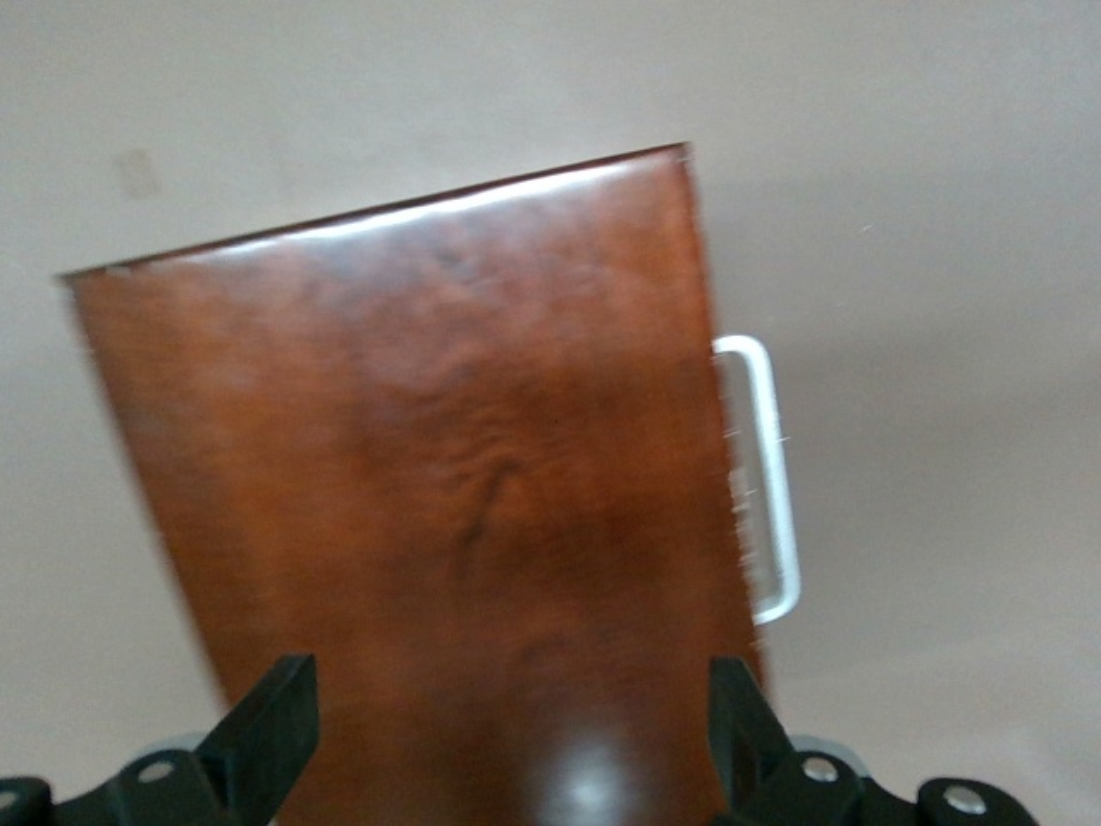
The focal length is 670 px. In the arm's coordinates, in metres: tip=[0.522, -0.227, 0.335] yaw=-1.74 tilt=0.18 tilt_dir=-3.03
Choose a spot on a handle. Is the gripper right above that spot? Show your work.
Handle: pixel (773, 484)
Spot straight below the gripper: (516, 482)
Error right in the image ≈ 0.196 m
Error up in the image ≈ -0.084 m
Image right, in the arm's axes = (cos(yaw), sin(yaw)) = (cos(-1.74), sin(-1.74)) = (-0.168, -0.986)
Image up, in the arm's axes = (-sin(yaw), cos(yaw)) = (0.986, -0.168)
Move = error right · image right + error up · image up = 0.196 · (-0.168, -0.986) + (-0.084) · (0.986, -0.168) = (-0.116, -0.179) m
New position = tip + move = (0.522, -0.227) + (-0.116, -0.179) = (0.406, -0.406) m
Distance to move = √((-0.116)² + (-0.179)²) = 0.213 m
Lined up (within 0.02 m)? 0.213 ≥ 0.02, so no
